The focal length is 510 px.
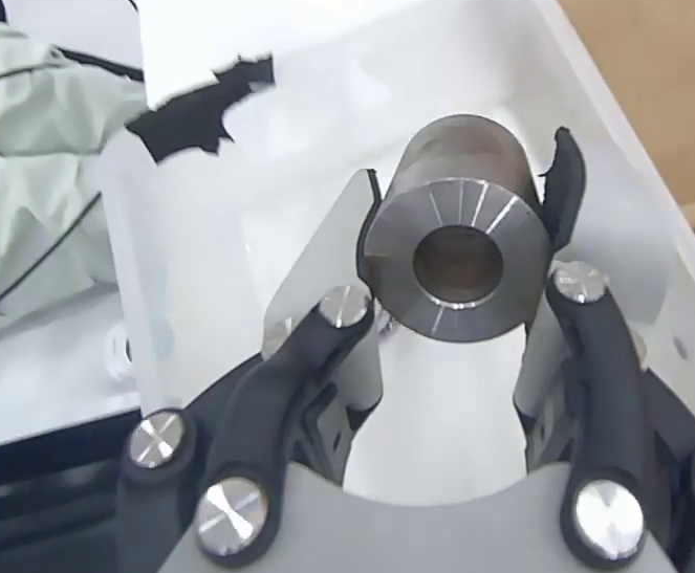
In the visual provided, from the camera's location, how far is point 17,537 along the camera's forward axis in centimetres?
62.0

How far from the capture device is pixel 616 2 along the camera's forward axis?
0.777 feet

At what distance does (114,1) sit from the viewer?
42.64 inches

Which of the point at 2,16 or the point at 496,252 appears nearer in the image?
the point at 496,252

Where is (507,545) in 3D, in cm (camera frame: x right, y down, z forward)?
(1.8, 3.0, 6.1)

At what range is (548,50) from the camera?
0.18 metres

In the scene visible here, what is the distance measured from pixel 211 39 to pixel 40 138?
327mm

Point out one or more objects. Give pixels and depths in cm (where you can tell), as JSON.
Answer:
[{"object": "steel sleeve", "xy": [512, 228], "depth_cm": 9.7}, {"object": "clear bin", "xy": [459, 82]}]

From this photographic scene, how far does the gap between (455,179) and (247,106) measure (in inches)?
5.64

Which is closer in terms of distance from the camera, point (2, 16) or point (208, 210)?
point (208, 210)

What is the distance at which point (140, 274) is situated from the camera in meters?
0.21

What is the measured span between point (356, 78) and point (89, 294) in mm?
505

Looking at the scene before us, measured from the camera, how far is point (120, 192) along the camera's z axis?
0.21 metres

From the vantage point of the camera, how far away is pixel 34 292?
1.846 feet

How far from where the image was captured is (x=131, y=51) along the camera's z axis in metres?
1.05

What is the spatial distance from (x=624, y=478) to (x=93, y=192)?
0.55 m

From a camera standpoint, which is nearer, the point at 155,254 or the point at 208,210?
the point at 155,254

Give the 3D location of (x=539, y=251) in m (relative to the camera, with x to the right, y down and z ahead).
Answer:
(0.038, -0.006, 0.098)
